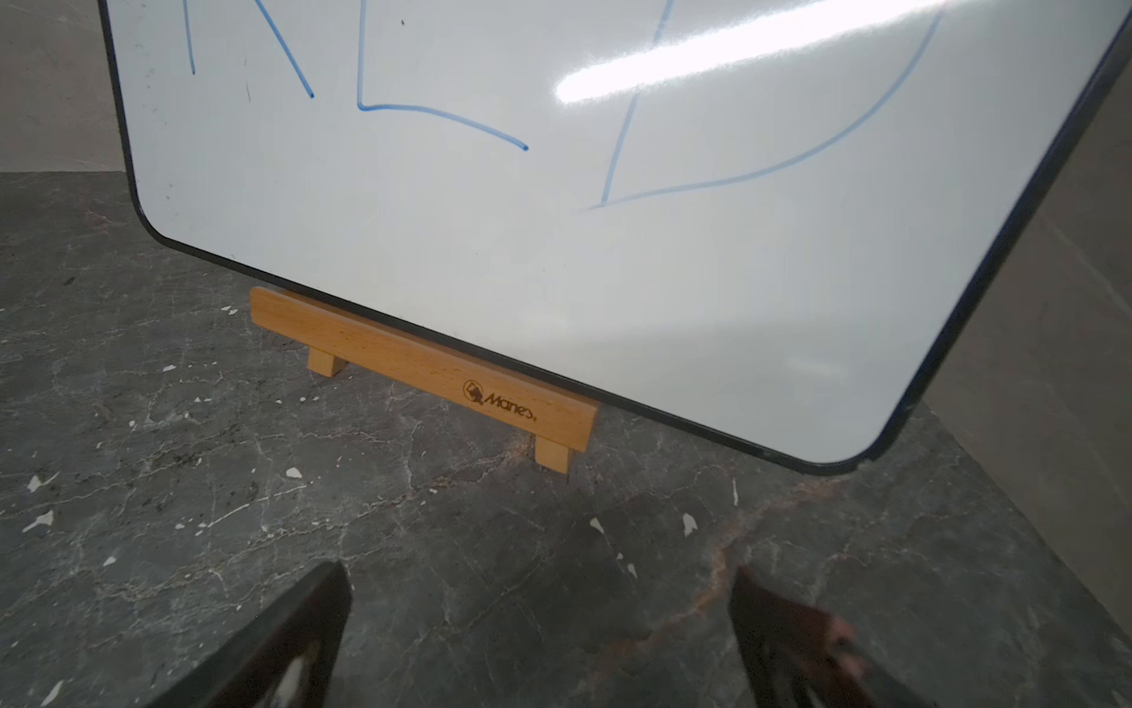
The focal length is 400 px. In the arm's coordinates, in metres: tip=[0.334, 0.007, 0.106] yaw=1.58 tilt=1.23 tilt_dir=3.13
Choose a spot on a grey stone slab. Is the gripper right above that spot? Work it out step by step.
Grey stone slab: pixel (513, 606)
Spot straight below the gripper: (539, 658)
Gap right in the picture ≈ -0.012 m
Gap up in the picture ≈ 0.017 m
Picture right, in the arm's axes = (cos(yaw), sin(yaw)) = (cos(1.58), sin(1.58)) = (-0.009, 1.000)
Picture up, in the arm's axes = (-sin(yaw), cos(yaw)) = (-1.000, -0.009)
Move = gap right * picture right + gap up * picture up = -0.012 * (-0.009, 1.000) + 0.017 * (-1.000, -0.009) = (-0.017, -0.012) m
Goal = tip + move = (0.334, 0.007) + (-0.017, -0.012) = (0.317, -0.005) m
Length of the move = sqrt((-0.017)^2 + (-0.012)^2) = 0.021 m
Lined up (within 0.02 m)? 0.021 >= 0.02, so no
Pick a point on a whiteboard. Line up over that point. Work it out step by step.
Whiteboard: pixel (690, 202)
Spot straight below the gripper: (539, 658)
Gap right in the picture ≈ 0.049 m
Gap up in the picture ≈ 0.109 m
Picture right, in the arm's axes = (cos(yaw), sin(yaw)) = (cos(1.58), sin(1.58)) = (-0.009, 1.000)
Picture up, in the arm's axes = (-sin(yaw), cos(yaw)) = (-1.000, -0.009)
Move = gap right * picture right + gap up * picture up = 0.049 * (-0.009, 1.000) + 0.109 * (-1.000, -0.009) = (-0.109, 0.048) m
Goal = tip + move = (0.334, 0.007) + (-0.109, 0.048) = (0.225, 0.055) m
Length of the move = sqrt((-0.109)^2 + 0.048^2) = 0.119 m
Lined up before the move (within 0.02 m)? 0.119 >= 0.02, so no
